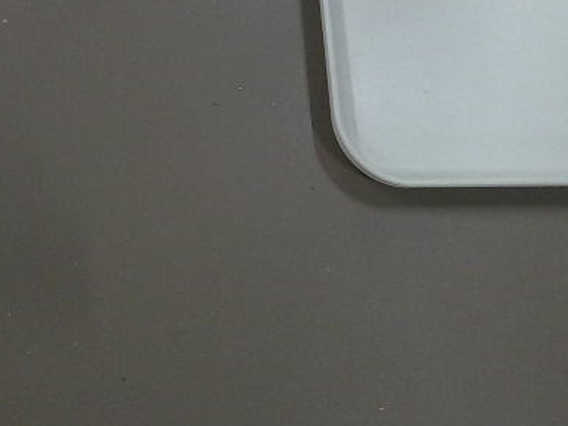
what is distance of the spot at pixel (390, 70) to the camera
In cm, please. 34.5
Compute the depth of the spot at pixel (567, 155) in camera coordinates. In cm, please. 36.1
Is the camera more than 60cm away from the spot at pixel (407, 36)? Reply YES or NO. NO
The spot at pixel (88, 226) vs the spot at pixel (531, 43): is the first one farther from the camera? Reply YES or NO. NO
What's the z-distance of the spot at pixel (436, 420) from the camera, in cm? 31.1
I'd like the distance from the camera to the spot at pixel (451, 229). In cm, please. 33.5
